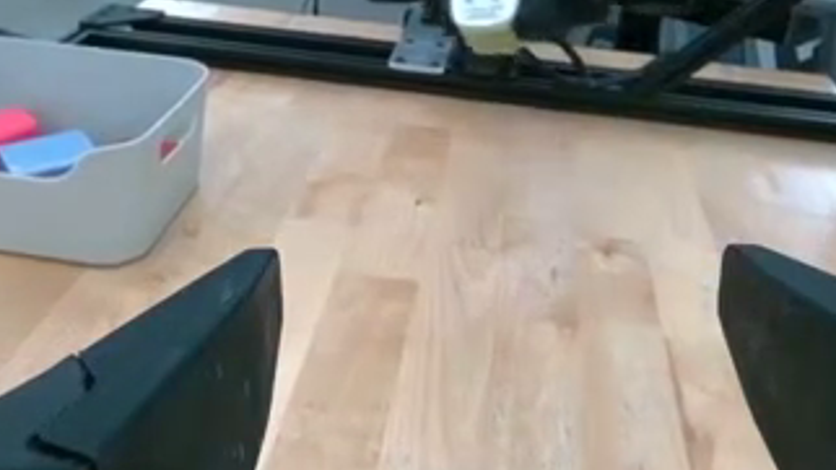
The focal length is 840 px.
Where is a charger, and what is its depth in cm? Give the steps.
Pixel: (481, 3)
Edge pixels: (450, 11), (517, 11)
Apparent size = 517 - 450 = 67 px
Actual size ≈ 3.1 cm
Depth = focal length × actual size / apparent size = 840 × 3.1 / 67 = 38.9 cm
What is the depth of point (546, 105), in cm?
74.5
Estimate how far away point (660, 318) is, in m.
0.48
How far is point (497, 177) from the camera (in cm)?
61.9
